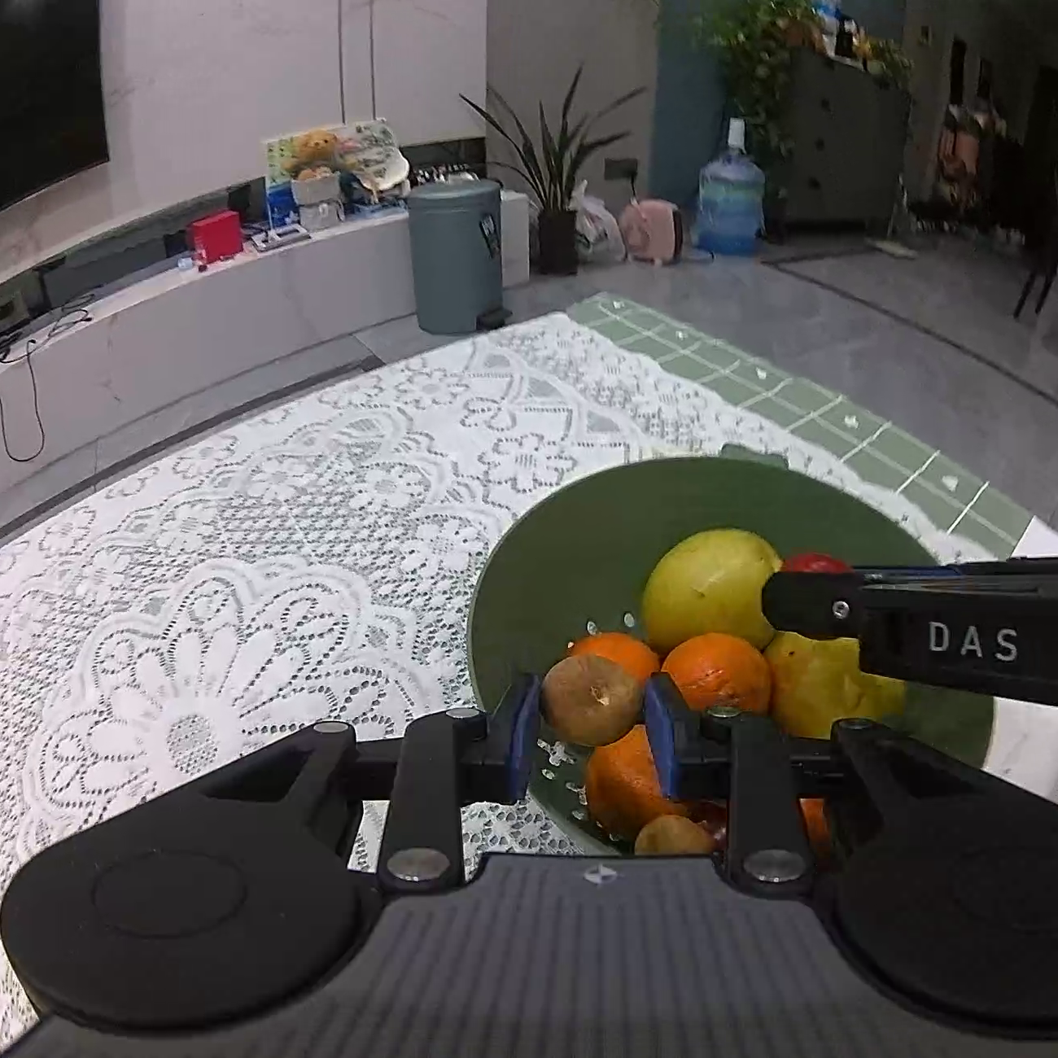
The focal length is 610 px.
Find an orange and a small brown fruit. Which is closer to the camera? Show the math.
Orange: at (715, 670), depth ≈ 22.1 cm
Small brown fruit: at (588, 696), depth ≈ 14.7 cm
Comparison: 14.7 < 22.1
Closer to the camera: small brown fruit
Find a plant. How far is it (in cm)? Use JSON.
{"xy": [553, 170], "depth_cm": 172.7}
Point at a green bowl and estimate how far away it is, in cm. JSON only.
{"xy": [570, 567], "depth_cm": 26.2}
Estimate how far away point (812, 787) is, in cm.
9.3
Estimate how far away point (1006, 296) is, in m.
2.46
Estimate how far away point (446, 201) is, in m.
1.31
